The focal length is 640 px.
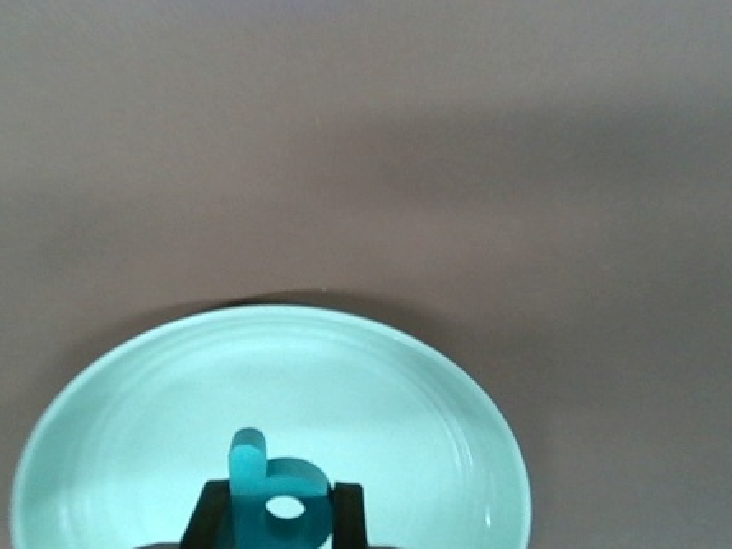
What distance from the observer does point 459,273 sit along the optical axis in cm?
23.7

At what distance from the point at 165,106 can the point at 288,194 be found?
0.164ft

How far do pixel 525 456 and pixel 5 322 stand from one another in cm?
21.1

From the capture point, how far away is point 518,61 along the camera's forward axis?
0.702ft

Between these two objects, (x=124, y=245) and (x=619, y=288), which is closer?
(x=124, y=245)

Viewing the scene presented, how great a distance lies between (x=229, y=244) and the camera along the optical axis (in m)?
0.224

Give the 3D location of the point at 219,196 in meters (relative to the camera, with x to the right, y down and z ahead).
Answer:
(-0.051, -0.027, 0.218)

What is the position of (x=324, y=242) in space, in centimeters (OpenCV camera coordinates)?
(-1.5, -1.1, 22.8)

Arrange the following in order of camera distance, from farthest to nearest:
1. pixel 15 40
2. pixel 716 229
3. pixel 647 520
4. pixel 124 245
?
pixel 647 520 > pixel 716 229 > pixel 124 245 > pixel 15 40

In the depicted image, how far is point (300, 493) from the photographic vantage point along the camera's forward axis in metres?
0.142

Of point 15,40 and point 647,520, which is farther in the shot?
point 647,520

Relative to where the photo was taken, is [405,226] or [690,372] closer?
[405,226]

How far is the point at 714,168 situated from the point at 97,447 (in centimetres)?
25.0

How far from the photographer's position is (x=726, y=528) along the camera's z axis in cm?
29.1

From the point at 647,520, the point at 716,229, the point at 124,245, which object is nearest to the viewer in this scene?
the point at 124,245

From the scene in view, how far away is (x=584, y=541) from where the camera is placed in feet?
0.937

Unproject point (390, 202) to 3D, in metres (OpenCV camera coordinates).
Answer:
(0.008, -0.025, 0.225)

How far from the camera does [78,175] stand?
210 mm

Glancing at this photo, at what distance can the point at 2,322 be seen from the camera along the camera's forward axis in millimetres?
225

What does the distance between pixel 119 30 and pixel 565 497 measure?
0.822 feet

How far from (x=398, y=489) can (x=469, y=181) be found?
0.420 feet

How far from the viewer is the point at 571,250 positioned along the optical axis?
0.782ft
